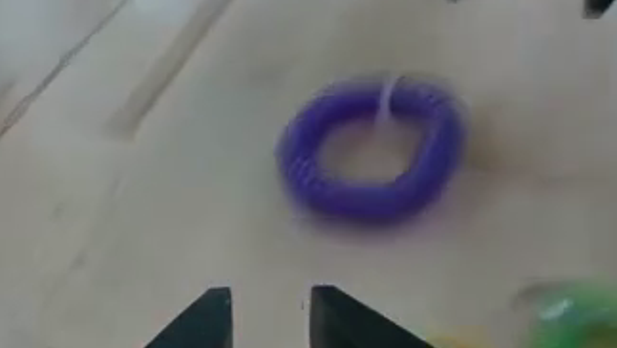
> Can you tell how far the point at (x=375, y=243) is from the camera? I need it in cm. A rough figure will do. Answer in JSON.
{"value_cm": 15}
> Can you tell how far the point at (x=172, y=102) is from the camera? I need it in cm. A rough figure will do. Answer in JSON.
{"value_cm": 20}
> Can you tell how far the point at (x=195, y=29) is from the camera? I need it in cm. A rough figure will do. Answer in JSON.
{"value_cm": 23}
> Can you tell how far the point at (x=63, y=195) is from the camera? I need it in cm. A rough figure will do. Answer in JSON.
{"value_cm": 17}
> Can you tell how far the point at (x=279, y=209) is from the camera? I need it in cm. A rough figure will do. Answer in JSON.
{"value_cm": 16}
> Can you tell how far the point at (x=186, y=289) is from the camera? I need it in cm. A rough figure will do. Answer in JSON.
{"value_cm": 14}
